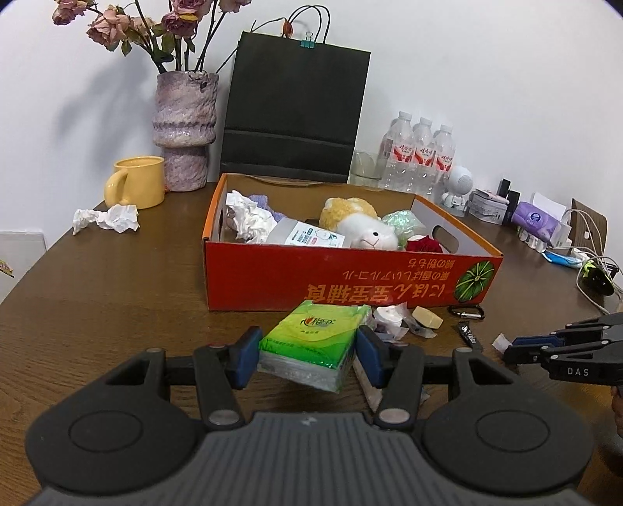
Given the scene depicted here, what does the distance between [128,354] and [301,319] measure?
0.149m

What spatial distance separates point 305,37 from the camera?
1.673ft

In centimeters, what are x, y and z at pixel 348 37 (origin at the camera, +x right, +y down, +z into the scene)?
(8.6, -51.3, 52.2)

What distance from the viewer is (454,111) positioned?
0.647 m

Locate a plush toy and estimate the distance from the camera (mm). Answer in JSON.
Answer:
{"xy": [363, 230], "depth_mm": 363}

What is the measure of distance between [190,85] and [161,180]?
185 mm

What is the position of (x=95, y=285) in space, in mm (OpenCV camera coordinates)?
(-230, 26, 249)

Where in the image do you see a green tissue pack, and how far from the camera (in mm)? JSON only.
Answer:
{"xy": [315, 341], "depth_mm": 137}

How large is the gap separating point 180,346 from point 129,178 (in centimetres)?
33.6

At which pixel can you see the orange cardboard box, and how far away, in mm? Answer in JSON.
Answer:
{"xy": [351, 280], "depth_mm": 261}

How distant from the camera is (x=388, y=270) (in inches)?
10.39

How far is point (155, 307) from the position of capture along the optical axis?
0.243 meters

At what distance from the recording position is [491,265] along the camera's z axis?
296 millimetres

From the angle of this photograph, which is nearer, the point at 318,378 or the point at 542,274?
the point at 318,378

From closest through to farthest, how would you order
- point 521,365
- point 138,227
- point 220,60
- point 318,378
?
point 318,378, point 521,365, point 138,227, point 220,60

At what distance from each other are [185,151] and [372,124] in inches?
17.16

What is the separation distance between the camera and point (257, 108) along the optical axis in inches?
18.94

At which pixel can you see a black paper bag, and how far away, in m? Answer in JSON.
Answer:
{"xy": [291, 109], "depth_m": 0.495}

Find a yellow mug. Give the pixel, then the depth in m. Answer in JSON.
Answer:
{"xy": [136, 181], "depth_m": 0.405}

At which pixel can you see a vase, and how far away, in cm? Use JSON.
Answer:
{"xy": [185, 129], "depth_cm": 46.4}

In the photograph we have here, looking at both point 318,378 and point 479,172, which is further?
point 479,172

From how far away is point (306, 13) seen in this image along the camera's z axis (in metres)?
0.477

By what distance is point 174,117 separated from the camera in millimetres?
444
